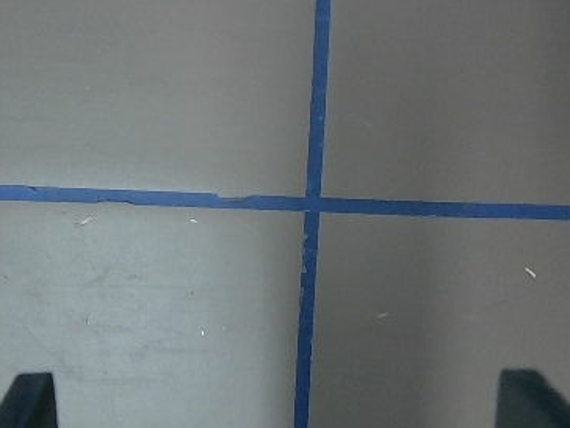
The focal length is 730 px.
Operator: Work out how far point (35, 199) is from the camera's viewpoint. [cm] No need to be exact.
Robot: 49 centimeters or so.
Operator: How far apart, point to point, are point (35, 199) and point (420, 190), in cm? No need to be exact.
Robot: Approximately 26 centimeters.
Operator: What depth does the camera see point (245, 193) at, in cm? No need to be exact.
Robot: It's roughly 49 centimeters from the lens.
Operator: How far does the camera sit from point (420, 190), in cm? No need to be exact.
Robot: Somewhere near 50 centimeters.
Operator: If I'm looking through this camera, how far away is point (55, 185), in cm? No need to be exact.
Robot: About 48 centimeters from the camera.
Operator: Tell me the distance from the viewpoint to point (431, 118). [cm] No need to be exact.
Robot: Point (431, 118) sits about 49 centimeters away.
